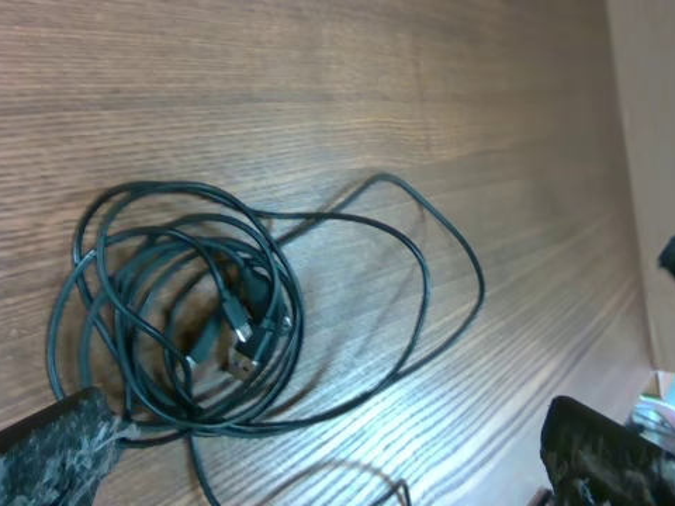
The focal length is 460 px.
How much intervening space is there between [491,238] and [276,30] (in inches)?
9.85

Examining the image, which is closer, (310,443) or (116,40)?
(116,40)

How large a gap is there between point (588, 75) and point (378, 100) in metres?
0.408

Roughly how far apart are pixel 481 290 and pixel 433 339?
7.6 cm

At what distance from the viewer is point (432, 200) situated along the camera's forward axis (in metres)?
0.349

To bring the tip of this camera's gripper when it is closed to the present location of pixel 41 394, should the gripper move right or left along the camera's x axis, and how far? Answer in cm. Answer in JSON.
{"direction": "left", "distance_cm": 11.5}

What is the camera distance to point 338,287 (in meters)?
0.282

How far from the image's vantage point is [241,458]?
0.763 ft

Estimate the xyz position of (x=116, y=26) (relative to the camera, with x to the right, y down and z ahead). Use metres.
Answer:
(-0.099, -0.102, 0.202)

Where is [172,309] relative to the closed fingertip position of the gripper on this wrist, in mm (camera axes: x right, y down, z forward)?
(-76, -7, 118)

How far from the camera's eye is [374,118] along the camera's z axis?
310 millimetres

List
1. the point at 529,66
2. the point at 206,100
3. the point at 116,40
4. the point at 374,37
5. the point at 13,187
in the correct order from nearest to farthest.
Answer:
the point at 13,187
the point at 116,40
the point at 206,100
the point at 374,37
the point at 529,66

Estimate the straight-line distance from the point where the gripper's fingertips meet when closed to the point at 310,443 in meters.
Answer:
0.184

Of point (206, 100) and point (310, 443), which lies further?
point (310, 443)

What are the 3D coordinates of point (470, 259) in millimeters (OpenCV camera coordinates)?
(110, 5, 379)

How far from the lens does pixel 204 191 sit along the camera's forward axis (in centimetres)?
22.4

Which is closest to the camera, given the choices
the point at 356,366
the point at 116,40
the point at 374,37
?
the point at 116,40

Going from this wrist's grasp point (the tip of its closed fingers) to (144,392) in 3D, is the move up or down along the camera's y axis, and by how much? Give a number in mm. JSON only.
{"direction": "down", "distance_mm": 27}

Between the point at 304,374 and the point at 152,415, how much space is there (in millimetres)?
86

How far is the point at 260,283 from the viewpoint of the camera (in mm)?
234

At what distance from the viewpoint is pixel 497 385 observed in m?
0.399

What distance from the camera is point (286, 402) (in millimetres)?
252

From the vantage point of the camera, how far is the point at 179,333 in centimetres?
21.4

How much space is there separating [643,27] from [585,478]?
747 millimetres

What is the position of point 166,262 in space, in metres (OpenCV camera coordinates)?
(-0.080, 0.004, 0.212)

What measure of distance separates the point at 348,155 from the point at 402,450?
20.4 cm
